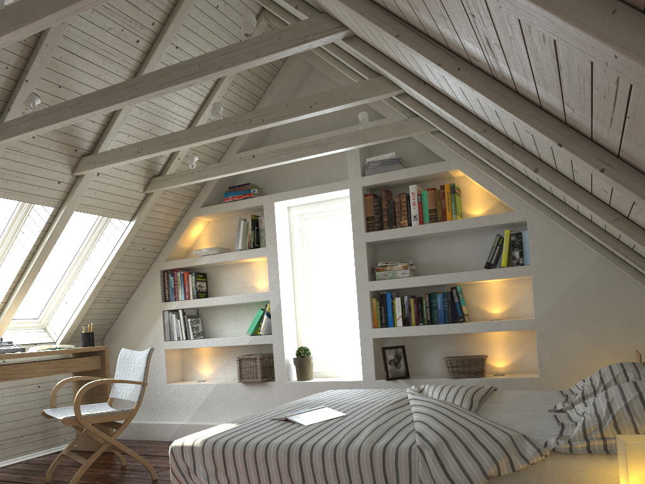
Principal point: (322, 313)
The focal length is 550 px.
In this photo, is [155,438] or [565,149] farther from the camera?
[155,438]

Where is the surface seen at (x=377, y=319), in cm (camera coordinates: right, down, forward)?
(38, 4, 378)

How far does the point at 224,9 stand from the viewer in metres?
3.34

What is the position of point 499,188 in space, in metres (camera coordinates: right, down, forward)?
(1.08, -0.77, 3.39)

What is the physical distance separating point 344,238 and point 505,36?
132 inches

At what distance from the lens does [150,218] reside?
165 inches

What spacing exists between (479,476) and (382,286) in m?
2.26

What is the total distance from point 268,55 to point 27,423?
11.2 feet

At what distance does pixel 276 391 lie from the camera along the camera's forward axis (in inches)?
161

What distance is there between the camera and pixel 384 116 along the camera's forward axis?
3741 mm

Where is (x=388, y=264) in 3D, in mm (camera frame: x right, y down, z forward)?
(438, -330, 3684)

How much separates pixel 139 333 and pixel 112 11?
255 centimetres

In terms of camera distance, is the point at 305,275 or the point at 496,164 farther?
the point at 305,275

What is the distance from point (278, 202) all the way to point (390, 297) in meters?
1.12

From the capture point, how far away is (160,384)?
4584 millimetres

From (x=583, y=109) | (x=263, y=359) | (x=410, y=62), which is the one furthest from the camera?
(x=263, y=359)

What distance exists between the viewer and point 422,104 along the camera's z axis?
2.48 metres

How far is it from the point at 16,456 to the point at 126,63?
287cm

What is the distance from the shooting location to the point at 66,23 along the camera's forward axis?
2693mm

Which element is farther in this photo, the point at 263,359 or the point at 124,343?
the point at 124,343

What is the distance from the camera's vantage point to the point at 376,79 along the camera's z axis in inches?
99.2

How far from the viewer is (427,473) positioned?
1.65 m

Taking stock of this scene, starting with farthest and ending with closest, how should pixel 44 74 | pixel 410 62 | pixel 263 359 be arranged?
pixel 263 359 > pixel 44 74 > pixel 410 62
